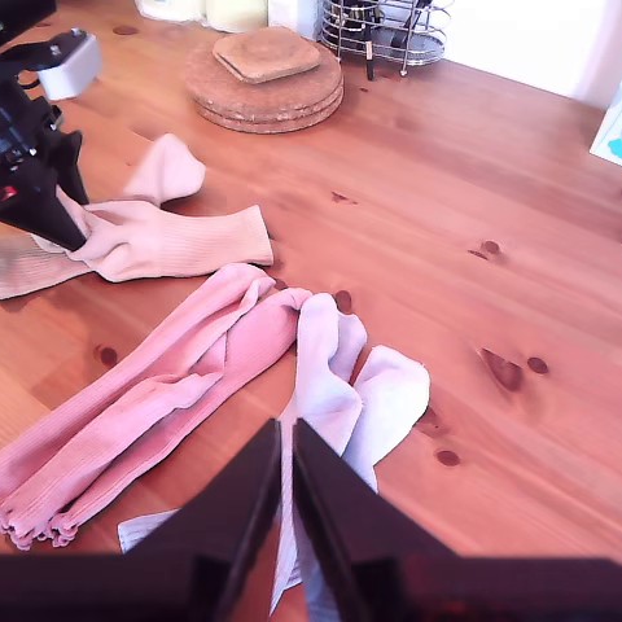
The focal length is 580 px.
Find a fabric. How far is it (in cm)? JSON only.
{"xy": [84, 452], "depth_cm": 34.3}
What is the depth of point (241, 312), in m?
0.41
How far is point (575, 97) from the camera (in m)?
0.70
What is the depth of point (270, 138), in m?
0.63
